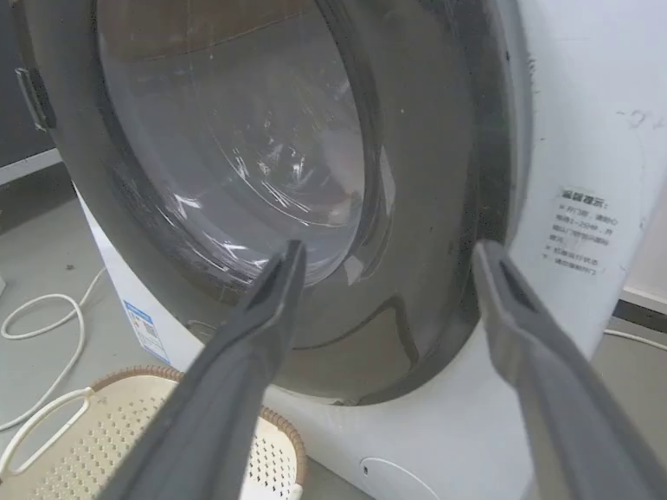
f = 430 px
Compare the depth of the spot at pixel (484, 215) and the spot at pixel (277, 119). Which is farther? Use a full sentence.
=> Of the spot at pixel (484, 215) and the spot at pixel (277, 119), the more distant from the viewpoint is the spot at pixel (277, 119).
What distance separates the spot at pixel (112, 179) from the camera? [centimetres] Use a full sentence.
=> In camera coordinates, the spot at pixel (112, 179) has a depth of 45.1 cm.
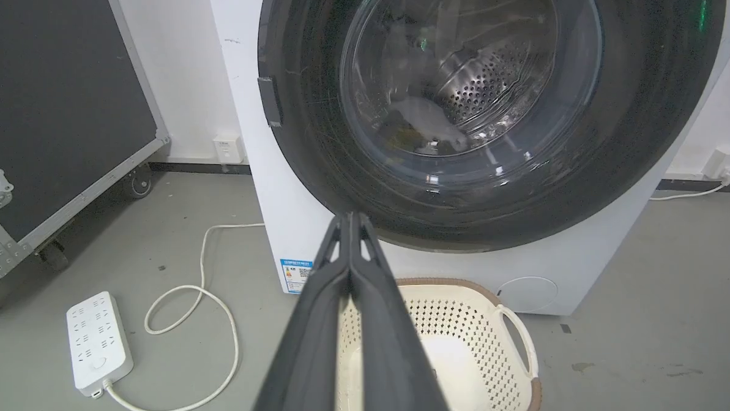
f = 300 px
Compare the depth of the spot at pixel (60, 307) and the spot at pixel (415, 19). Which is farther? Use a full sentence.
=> Of the spot at pixel (60, 307) and the spot at pixel (415, 19), the more distant from the viewpoint is the spot at pixel (60, 307).
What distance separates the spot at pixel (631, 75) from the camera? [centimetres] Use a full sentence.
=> In camera coordinates, the spot at pixel (631, 75) has a depth of 31.4 cm.
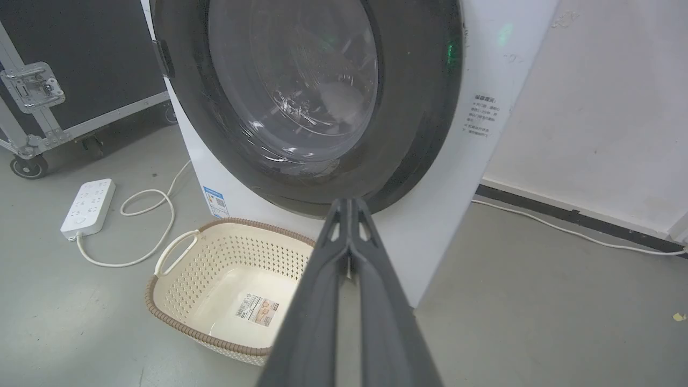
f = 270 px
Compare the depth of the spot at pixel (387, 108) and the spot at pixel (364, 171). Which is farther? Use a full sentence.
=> Of the spot at pixel (387, 108) and the spot at pixel (364, 171), the more distant from the viewpoint is the spot at pixel (364, 171).
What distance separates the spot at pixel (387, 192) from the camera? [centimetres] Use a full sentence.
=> In camera coordinates, the spot at pixel (387, 192) has a depth of 35.9 cm.
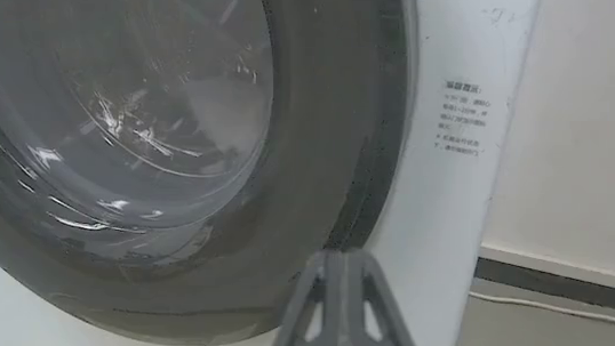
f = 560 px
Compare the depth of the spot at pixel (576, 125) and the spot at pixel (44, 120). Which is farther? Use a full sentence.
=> Of the spot at pixel (576, 125) and the spot at pixel (44, 120), the more distant from the viewpoint is the spot at pixel (576, 125).
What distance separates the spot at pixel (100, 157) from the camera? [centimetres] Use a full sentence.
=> In camera coordinates, the spot at pixel (100, 157) has a depth of 54.2 cm.
